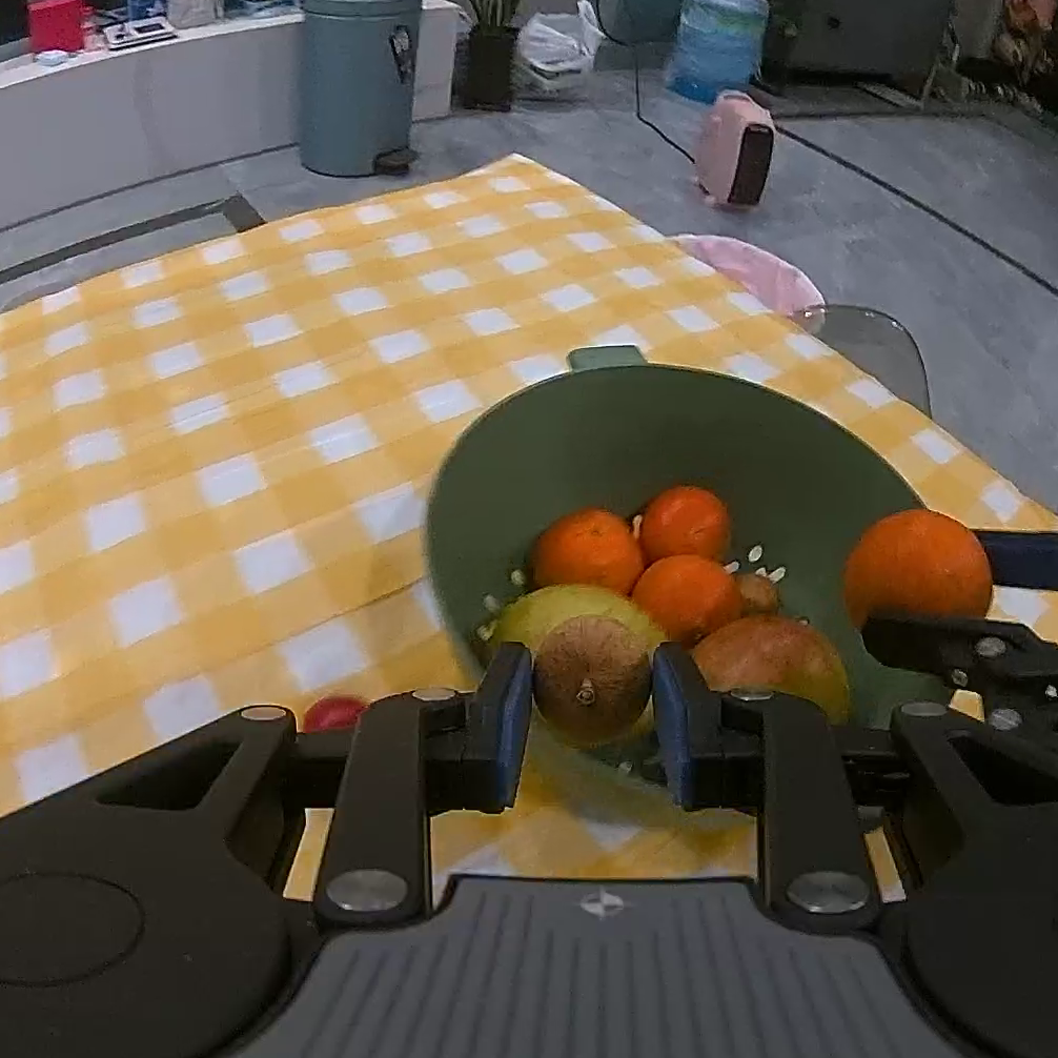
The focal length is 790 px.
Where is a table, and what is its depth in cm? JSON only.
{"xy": [70, 459], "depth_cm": 34.3}
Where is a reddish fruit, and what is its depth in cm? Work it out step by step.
Location: (771, 652)
Edge pixels: (701, 640), (848, 679)
Apparent span = sqrt((848 - 701)^2 + (679 - 640)^2) = 152 px
Actual span: about 5.6 cm
Distance from the camera = focal length * actual span / apparent span = 790 * 5.6 / 152 = 29.1 cm
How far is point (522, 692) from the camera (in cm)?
12.5
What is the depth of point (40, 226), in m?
1.265
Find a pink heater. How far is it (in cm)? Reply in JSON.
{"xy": [736, 150], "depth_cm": 154.5}
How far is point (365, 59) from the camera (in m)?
1.362
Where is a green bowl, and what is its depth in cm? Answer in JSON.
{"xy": [703, 427], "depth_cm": 35.0}
